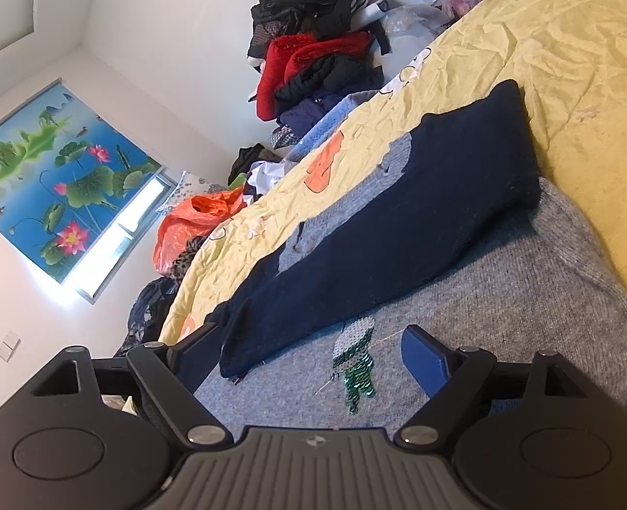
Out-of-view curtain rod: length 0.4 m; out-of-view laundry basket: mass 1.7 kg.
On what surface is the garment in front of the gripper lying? The garment is lying on a bed with a yellow cover.
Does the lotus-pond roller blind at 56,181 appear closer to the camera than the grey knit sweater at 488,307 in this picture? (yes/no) No.
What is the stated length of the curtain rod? 0.4 m
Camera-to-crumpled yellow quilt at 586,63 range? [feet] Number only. 0.5
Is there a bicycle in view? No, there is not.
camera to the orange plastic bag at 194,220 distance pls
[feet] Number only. 3.3
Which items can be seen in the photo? A sweater, a bed cover, piled clothes, an orange bag, a window blind and a gripper
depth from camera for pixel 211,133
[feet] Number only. 9.4
